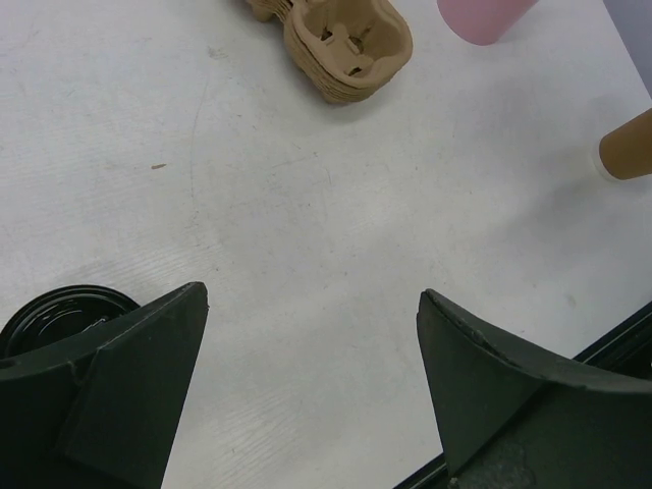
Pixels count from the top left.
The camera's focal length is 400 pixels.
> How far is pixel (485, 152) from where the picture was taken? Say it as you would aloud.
Forty-seven centimetres
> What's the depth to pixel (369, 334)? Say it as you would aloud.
Thirty-eight centimetres
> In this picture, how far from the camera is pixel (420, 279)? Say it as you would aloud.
Forty-one centimetres
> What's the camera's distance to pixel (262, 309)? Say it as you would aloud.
Thirty-five centimetres
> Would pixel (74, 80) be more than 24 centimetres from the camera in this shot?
Yes
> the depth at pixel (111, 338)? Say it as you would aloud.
Nine centimetres
